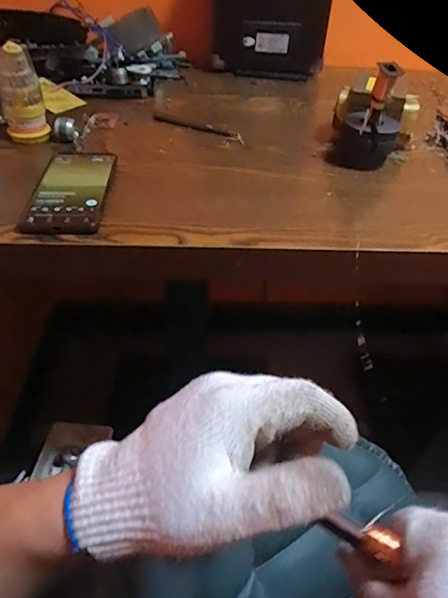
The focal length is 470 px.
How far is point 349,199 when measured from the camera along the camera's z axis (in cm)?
52.3

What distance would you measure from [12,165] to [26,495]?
0.40 metres

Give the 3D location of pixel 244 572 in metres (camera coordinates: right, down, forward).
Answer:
(0.017, 0.235, 0.403)

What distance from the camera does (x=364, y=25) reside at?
3.239ft

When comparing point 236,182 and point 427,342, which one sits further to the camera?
point 427,342

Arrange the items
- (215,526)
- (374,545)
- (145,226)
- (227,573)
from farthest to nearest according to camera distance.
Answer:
(145,226) → (227,573) → (374,545) → (215,526)

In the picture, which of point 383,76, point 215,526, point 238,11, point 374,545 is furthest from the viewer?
point 238,11

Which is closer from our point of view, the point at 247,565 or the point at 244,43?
the point at 247,565

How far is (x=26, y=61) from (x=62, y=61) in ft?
0.74

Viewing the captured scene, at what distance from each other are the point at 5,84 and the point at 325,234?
373 millimetres

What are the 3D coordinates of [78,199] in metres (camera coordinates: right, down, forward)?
(-0.142, -0.098, 0.457)

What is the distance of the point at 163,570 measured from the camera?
343 millimetres

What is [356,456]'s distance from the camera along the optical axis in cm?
48.6

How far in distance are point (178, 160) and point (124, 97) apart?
0.669 feet

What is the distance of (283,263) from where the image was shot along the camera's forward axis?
1.18 meters

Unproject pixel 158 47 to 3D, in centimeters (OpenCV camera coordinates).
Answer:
(-10.7, -41.3, 76.8)

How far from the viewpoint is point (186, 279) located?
1.02 metres

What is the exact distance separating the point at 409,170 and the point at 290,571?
0.47 metres

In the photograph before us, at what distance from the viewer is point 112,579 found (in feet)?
1.07

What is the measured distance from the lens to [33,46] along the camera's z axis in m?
0.64

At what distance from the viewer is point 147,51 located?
75.0 centimetres

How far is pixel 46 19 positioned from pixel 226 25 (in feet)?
0.93

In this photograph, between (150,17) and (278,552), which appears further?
(150,17)
